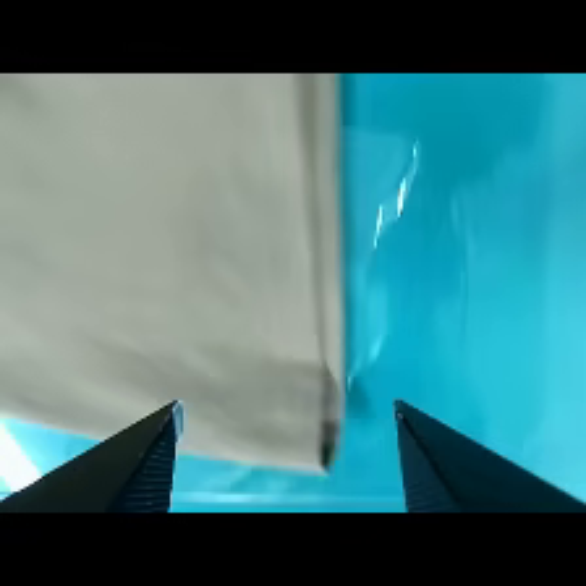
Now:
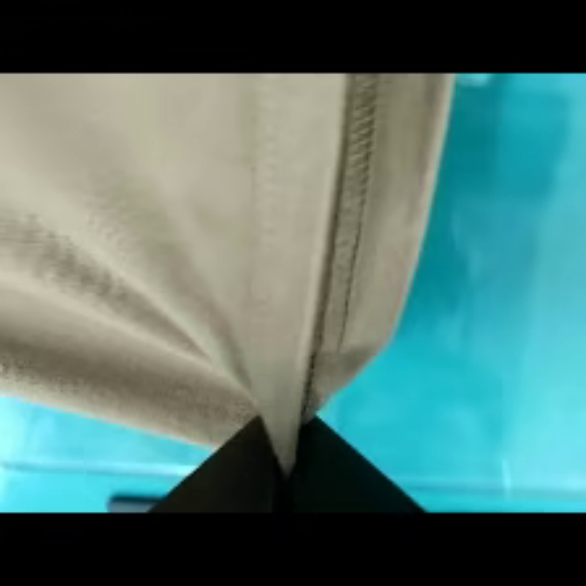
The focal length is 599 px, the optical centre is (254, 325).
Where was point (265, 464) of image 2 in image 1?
on the gripper
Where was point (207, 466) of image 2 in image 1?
on the gripper
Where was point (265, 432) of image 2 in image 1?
on the gripper
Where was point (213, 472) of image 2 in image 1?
on the gripper
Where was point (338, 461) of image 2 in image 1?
on the gripper
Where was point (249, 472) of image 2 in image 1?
on the gripper
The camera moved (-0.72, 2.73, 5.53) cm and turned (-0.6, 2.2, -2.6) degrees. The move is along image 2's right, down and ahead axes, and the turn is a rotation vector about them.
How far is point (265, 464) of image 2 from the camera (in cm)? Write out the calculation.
Match in image 1: it moves with the camera, so can't triangulate
Depth by eye ≈ 12.5 cm
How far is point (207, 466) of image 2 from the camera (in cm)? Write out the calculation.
Match in image 1: it moves with the camera, so can't triangulate
Depth by eye ≈ 12.3 cm
